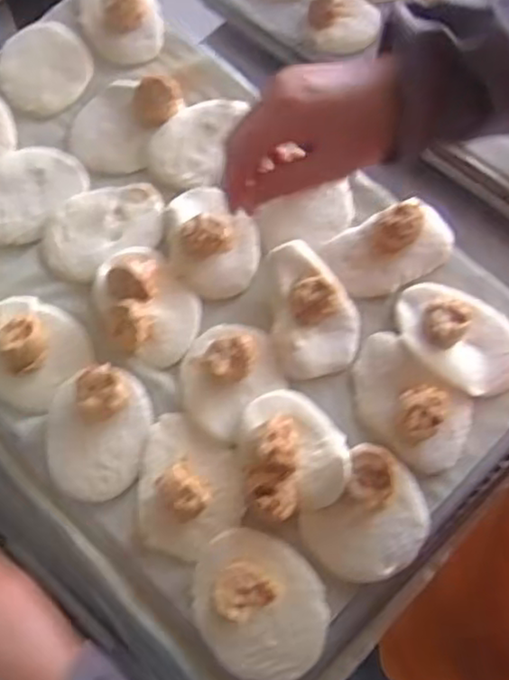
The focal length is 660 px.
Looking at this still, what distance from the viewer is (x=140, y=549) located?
500 mm

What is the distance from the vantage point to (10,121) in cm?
61.8

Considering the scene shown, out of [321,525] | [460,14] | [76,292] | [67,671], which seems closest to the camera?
[67,671]

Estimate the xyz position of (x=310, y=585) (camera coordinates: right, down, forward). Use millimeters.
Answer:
(42, 186, 494)

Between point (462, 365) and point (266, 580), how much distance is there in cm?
23.7

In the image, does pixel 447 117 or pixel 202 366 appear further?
pixel 202 366

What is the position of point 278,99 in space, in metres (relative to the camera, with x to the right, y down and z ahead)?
(0.013, -0.144, 0.408)

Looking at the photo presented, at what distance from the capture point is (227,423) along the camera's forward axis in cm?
52.6

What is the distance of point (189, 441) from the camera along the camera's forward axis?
1.715 ft

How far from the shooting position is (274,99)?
0.409 meters

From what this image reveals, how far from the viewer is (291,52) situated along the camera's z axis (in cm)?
79.7

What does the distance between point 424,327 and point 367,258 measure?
0.261 ft

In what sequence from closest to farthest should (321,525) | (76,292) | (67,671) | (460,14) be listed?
1. (67,671)
2. (460,14)
3. (321,525)
4. (76,292)

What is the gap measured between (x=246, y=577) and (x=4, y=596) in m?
0.179

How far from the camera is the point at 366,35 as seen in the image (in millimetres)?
778

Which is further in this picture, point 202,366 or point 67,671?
point 202,366

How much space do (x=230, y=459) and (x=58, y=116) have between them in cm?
37.0

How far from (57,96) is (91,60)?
50 millimetres

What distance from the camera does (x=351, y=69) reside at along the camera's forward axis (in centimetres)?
43.6

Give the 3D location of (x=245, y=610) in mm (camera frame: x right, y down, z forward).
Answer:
(-7, 193, 461)

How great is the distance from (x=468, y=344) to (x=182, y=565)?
0.296 meters

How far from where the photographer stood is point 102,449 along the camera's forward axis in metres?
0.516

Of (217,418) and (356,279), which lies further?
(356,279)
